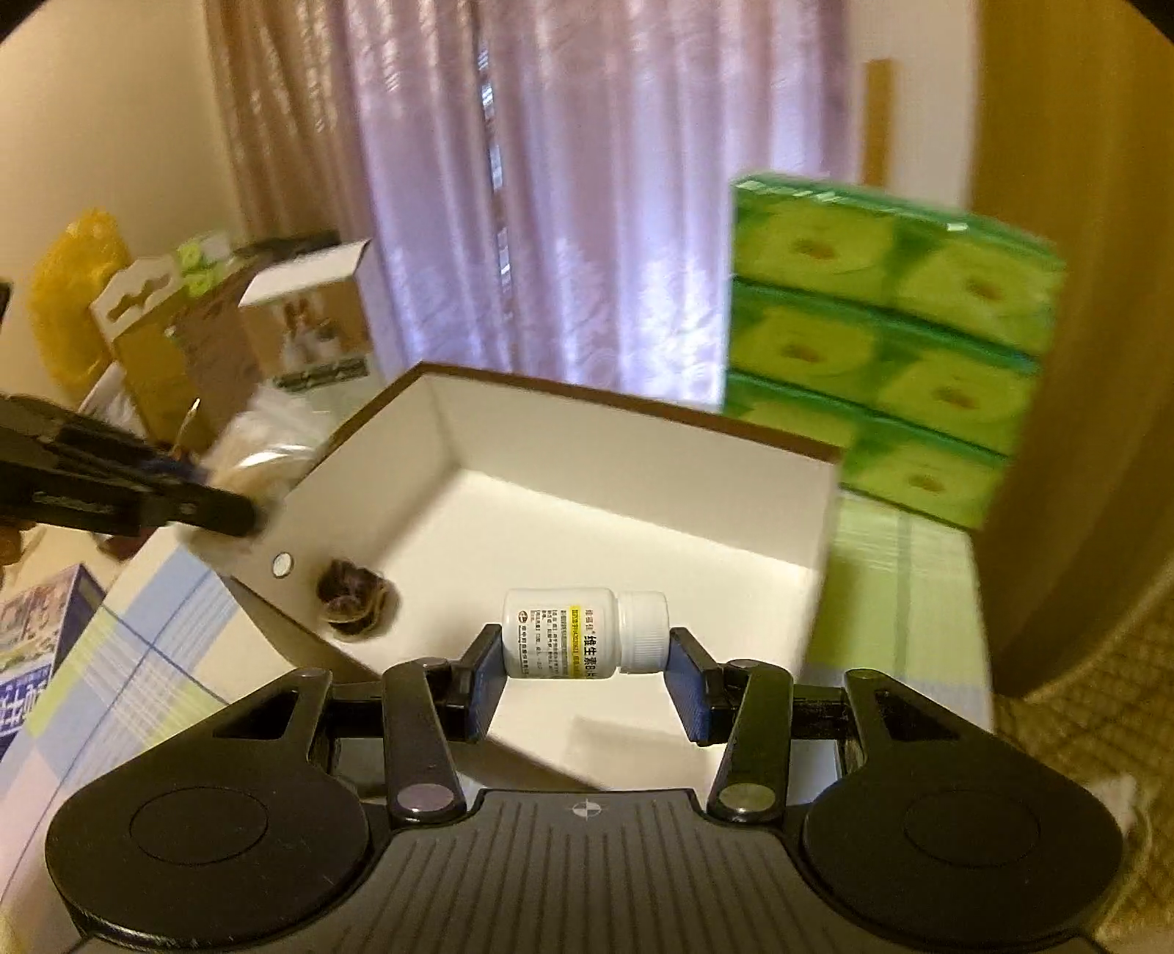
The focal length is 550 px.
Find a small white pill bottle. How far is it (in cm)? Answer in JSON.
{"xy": [588, 630], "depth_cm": 13.4}
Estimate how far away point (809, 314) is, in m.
0.380
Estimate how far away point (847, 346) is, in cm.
37.6
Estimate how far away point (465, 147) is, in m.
1.134
